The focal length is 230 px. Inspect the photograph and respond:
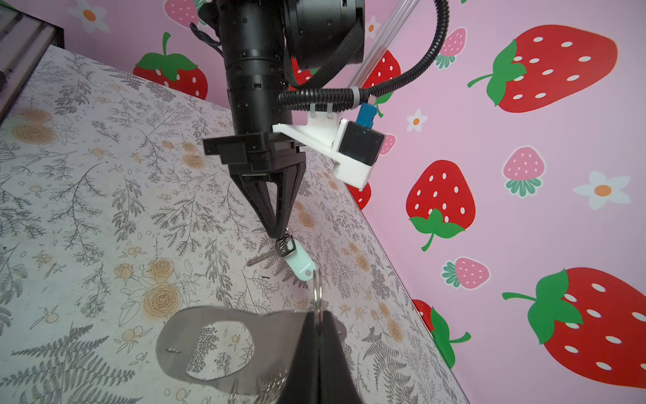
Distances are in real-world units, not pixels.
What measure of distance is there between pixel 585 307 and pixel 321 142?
55.0 cm

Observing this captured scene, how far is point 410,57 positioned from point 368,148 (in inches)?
26.47

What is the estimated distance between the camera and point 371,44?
2.483 feet

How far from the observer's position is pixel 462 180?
0.555m

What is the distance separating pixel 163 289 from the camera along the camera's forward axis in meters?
0.289

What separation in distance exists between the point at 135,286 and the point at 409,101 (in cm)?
74.4

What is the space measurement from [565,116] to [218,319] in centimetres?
69.3

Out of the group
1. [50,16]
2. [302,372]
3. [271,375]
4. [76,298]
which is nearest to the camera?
[302,372]

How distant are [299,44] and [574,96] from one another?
1.849 feet

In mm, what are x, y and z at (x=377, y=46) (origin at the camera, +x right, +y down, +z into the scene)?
(195, -468, 753)

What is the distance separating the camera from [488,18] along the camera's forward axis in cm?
55.1

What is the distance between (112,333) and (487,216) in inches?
26.17

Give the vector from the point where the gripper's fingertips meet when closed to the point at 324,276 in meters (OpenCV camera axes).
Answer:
(0.012, 0.101, 0.365)

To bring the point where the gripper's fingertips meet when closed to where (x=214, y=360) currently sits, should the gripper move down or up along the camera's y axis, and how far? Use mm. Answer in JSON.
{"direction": "down", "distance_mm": 133}

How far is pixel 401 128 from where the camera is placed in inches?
27.32

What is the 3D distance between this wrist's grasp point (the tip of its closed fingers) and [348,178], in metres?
0.116

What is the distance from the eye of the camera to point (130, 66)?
0.558 m

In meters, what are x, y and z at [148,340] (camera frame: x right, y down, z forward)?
(-0.189, 0.149, 0.250)

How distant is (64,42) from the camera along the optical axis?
488 mm

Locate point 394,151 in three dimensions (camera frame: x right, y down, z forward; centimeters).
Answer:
(23.3, -13.1, 70.5)

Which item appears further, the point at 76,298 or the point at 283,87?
the point at 76,298

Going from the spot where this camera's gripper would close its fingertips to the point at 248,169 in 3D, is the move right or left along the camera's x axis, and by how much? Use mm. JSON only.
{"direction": "left", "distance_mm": 64}

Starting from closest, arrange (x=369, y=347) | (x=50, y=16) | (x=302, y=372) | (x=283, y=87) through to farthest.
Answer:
1. (x=302, y=372)
2. (x=283, y=87)
3. (x=369, y=347)
4. (x=50, y=16)

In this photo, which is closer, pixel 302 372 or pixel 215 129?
pixel 302 372

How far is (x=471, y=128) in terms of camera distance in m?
0.553

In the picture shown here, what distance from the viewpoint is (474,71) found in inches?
22.12

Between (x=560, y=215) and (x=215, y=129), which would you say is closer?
(x=560, y=215)
